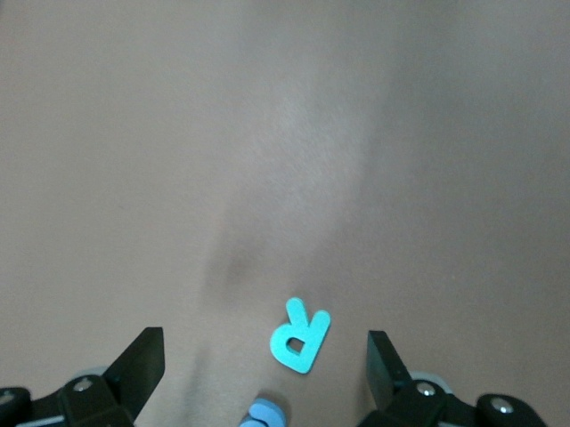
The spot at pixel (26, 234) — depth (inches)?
8.5 in.

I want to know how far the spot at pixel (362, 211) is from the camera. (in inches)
7.8 in.

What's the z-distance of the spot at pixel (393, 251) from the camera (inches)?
7.6 in.

